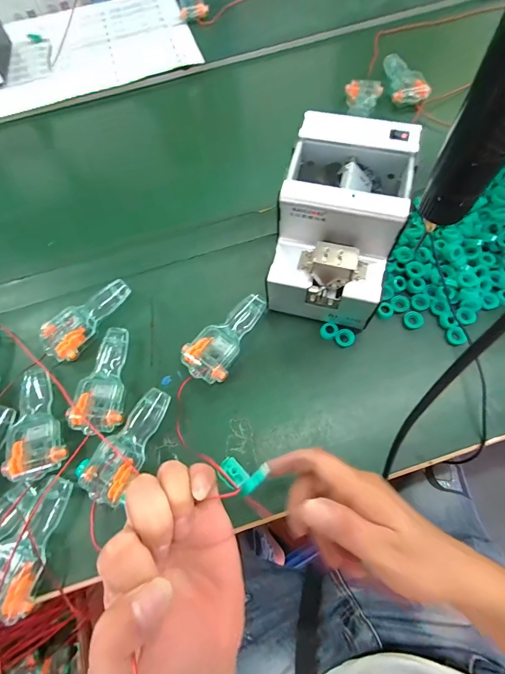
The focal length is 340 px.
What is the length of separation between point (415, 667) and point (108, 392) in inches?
16.98

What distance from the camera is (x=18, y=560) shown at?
0.331 meters

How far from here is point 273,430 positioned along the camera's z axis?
1.296ft

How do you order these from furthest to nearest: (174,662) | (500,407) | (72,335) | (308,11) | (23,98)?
(308,11) > (23,98) > (72,335) > (500,407) > (174,662)

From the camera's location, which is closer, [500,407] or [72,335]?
[500,407]

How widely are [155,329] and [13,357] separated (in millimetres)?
190

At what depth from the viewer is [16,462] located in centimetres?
36.5

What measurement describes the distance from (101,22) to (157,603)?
1114 mm

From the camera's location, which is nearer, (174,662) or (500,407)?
(174,662)

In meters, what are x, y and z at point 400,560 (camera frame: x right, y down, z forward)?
(0.093, 0.141, 0.216)

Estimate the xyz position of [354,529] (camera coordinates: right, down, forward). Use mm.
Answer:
(67, 126, 225)

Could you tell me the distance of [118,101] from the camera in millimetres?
935

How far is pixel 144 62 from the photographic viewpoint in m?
0.711

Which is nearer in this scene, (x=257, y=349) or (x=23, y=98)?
(x=257, y=349)

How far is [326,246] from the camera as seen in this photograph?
0.363m

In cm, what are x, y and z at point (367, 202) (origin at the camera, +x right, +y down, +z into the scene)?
(11.0, -12.9, 32.8)

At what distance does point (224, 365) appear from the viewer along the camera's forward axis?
1.340ft

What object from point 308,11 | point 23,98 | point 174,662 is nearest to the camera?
point 174,662

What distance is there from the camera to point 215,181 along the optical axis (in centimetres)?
119.0

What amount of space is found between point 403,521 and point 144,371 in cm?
31.6

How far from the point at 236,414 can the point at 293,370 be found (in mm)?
94

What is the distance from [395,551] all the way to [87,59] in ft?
3.246

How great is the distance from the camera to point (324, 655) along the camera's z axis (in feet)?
1.293
